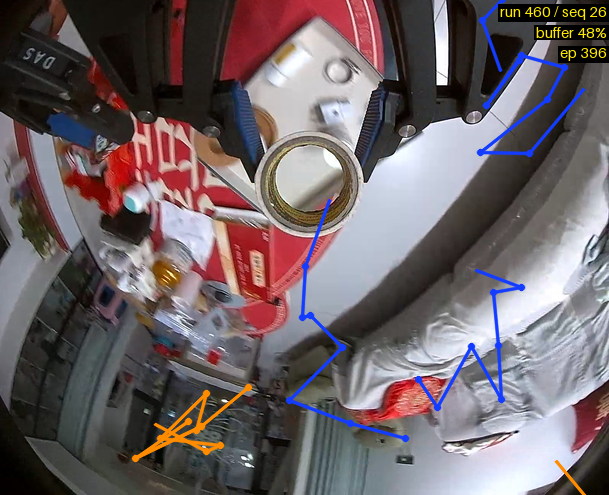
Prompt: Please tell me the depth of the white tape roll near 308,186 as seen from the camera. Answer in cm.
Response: Its depth is about 38.5 cm.

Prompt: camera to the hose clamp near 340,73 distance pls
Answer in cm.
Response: It's roughly 25.5 cm from the lens.

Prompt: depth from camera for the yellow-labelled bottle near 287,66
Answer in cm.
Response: Approximately 23.1 cm.

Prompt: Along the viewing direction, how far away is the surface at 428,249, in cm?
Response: That's 98.9 cm.

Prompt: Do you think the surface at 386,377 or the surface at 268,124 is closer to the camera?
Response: The surface at 268,124 is closer.

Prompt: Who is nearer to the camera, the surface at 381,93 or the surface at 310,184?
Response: The surface at 381,93 is nearer the lens.

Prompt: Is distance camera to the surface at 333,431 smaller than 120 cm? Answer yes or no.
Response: no

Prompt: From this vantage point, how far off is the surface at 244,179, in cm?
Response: 39.1 cm.

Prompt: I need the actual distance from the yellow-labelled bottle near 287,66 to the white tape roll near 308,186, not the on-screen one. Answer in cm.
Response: ~19.9 cm

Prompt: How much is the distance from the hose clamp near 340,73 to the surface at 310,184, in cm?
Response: Roughly 18.6 cm.

